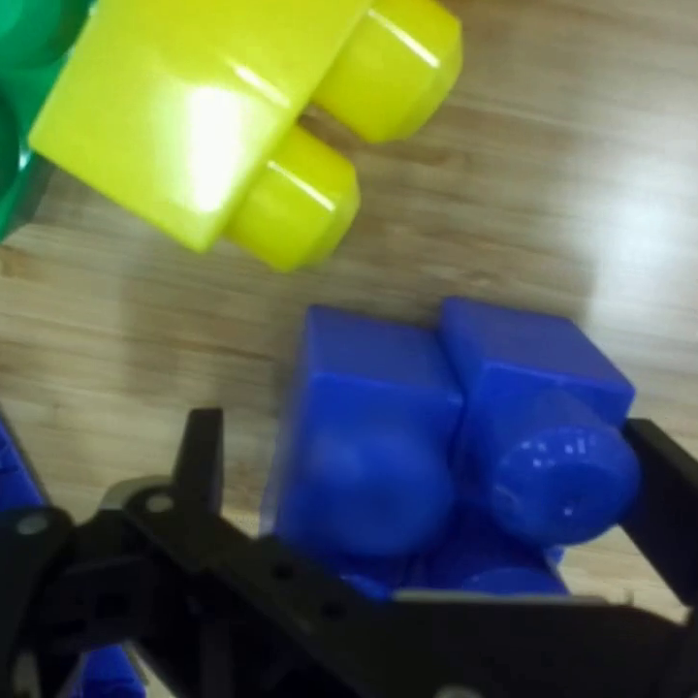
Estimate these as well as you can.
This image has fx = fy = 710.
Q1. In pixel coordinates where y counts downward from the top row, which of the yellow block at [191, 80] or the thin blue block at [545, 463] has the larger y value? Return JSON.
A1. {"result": "the thin blue block"}

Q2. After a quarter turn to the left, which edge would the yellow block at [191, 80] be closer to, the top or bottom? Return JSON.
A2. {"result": "bottom"}

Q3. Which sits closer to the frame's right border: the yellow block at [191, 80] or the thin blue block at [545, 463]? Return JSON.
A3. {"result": "the thin blue block"}

